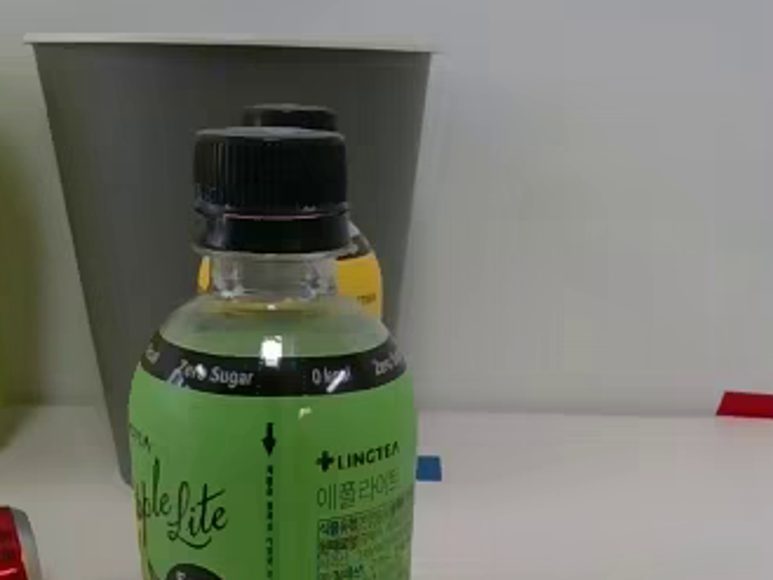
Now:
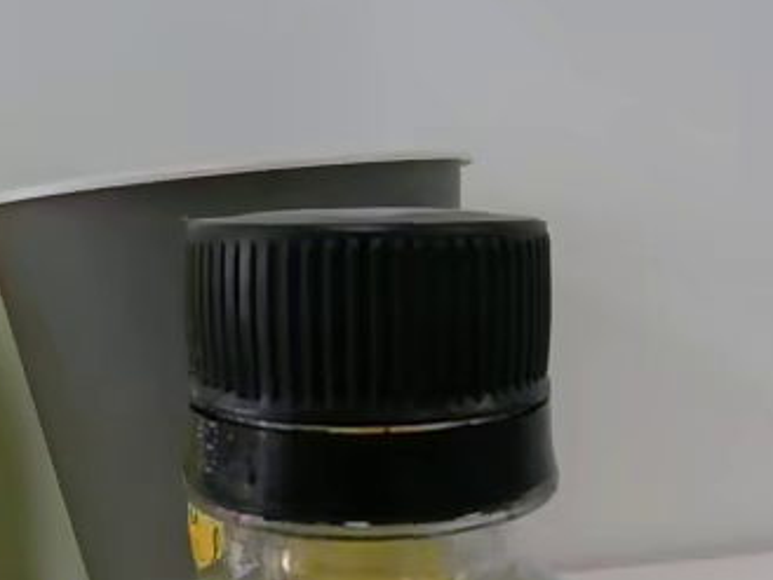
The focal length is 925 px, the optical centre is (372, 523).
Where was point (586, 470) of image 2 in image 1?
[512, 328]
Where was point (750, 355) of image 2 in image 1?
[659, 247]
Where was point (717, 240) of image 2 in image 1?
[644, 145]
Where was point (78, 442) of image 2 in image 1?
[103, 245]
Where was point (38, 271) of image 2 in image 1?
[86, 101]
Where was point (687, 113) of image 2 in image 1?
[632, 30]
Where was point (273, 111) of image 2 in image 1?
out of view
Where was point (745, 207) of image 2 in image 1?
[671, 119]
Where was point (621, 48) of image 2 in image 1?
out of view
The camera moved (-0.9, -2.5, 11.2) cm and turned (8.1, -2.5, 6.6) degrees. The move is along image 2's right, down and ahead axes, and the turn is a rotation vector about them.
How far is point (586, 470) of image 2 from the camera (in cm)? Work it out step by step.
Same point in image 1: (512, 328)
Lens distortion: small
Corrected for the turn = (512, 328) rotated by (-8.1, 2.5, -6.6) degrees = (535, 444)
Parallax in x = 535 − 586 = -51 px
Pixels from centre = 535 − 372 = 163 px
Depth = (focal length × move right − pixels from centre × move ahead) / parallax = (925 × (-0.9) − 163 × 11.2) / (-51) = (-832.5 − 1825.6) / (-51) = -2658.1 / (-51) = 52.1 cm
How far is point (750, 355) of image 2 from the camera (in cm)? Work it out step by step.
Same point in image 1: (659, 247)
Lens distortion: small
Corrected for the turn = (659, 247) rotated by (-8.1, 2.5, -6.6) degrees = (668, 349)
Parallax in x = 668 − 750 = -82 px
Pixels from centre = 668 − 372 = 296 px
Depth = (focal length × move right − pixels from centre × move ahead) / parallax = (925 × (-0.9) − 296 × 11.2) / (-82) = (-832.5 − 3315.2) / (-82) = -4147.7 / (-82) = 50.6 cm
